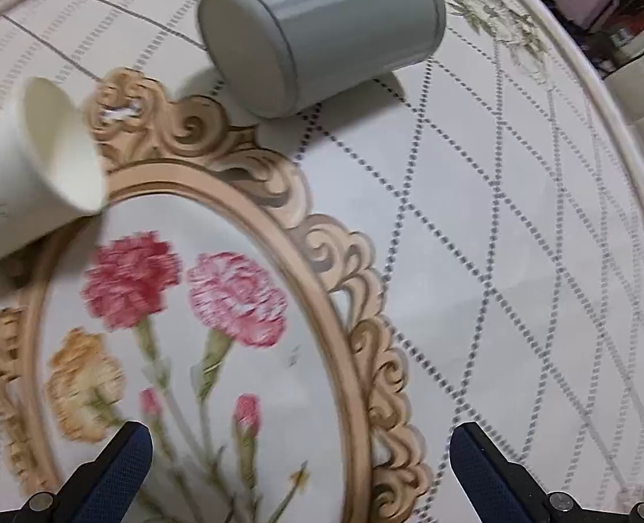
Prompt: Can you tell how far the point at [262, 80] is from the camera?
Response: about 142 millimeters

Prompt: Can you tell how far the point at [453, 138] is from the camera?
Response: about 201 millimeters

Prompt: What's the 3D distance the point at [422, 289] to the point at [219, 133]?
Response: about 131 millimeters

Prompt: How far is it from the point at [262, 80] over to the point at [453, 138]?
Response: about 121 millimeters

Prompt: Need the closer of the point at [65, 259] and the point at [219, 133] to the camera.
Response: the point at [65, 259]

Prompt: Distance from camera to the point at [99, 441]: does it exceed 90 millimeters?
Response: yep

